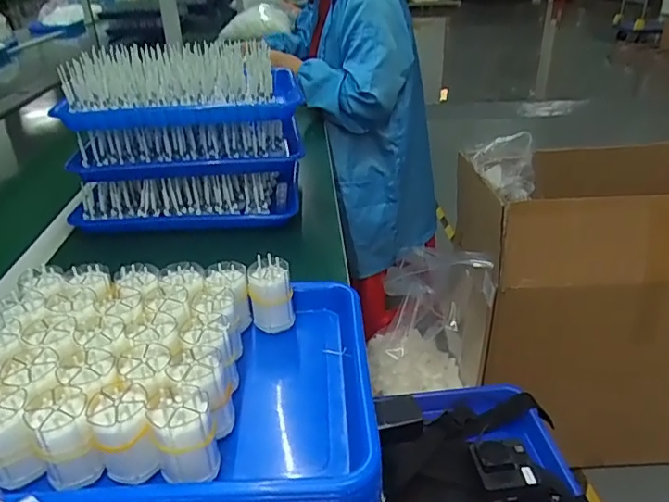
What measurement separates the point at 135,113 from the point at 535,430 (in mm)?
706

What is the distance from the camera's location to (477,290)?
1110 mm

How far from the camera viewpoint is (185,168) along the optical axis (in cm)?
74.8

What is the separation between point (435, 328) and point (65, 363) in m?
0.891

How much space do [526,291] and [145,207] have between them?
69.7 cm

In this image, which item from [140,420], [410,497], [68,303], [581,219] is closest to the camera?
[140,420]

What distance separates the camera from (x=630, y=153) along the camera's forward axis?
3.892 ft

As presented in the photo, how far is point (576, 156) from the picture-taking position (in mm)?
1184

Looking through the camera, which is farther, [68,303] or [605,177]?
[605,177]

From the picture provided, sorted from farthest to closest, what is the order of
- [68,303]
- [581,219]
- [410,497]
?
[581,219], [410,497], [68,303]

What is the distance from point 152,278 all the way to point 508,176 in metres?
0.870

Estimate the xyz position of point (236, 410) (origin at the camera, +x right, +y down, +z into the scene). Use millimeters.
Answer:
(-78, 127, 427)

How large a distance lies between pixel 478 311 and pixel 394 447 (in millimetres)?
485

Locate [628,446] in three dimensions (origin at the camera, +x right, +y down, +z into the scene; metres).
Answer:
(0.687, 0.458, 1.258)

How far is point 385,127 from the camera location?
1281 mm

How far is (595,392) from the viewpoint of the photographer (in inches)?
46.32

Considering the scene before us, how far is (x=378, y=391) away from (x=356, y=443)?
831 millimetres

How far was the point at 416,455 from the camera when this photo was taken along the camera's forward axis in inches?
29.18

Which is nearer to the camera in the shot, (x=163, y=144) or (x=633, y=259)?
(x=163, y=144)

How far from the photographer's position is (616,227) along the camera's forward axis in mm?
1030

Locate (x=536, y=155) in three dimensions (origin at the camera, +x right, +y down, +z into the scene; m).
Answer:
(0.435, -0.207, 1.161)

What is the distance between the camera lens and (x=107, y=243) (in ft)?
2.622

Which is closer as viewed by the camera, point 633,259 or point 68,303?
point 68,303
